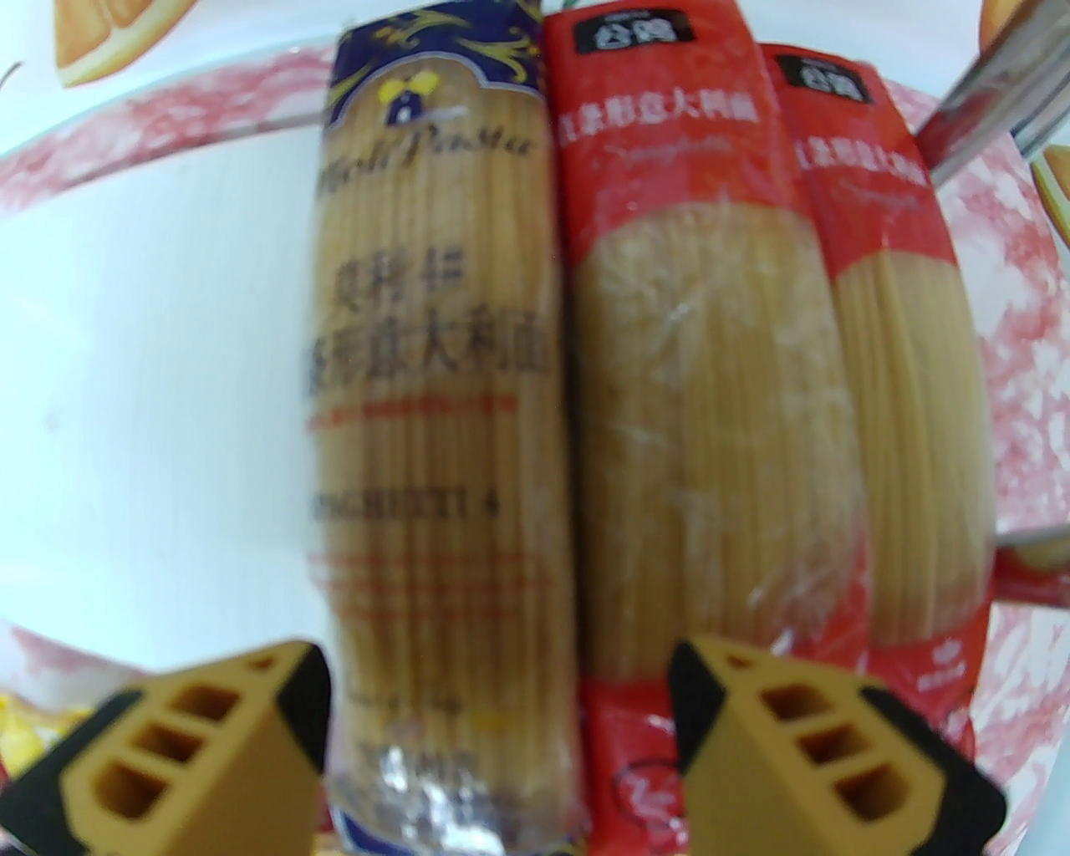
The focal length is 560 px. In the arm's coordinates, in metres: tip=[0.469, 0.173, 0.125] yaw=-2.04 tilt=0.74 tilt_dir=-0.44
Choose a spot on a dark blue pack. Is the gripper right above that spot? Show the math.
Dark blue pack: pixel (435, 333)
Spot straight below the gripper: (514, 664)
Gap right in the image ≈ -0.017 m
Gap up in the image ≈ 0.072 m
Image right, in the arm's axes = (cos(yaw), sin(yaw)) = (cos(-2.04), sin(-2.04)) = (-0.452, -0.892)
Image up, in the arm's axes = (-sin(yaw), cos(yaw)) = (0.892, -0.452)
Move = gap right × image right + gap up × image up = -0.017 × (-0.452, -0.892) + 0.072 × (0.892, -0.452) = (0.072, -0.017) m
New position = tip + move = (0.469, 0.173) + (0.072, -0.017) = (0.541, 0.156) m
Distance to move = √(0.072² + (-0.017)²) = 0.074 m
Lined up (within 0.02 m)? 0.074 ≥ 0.02, so no
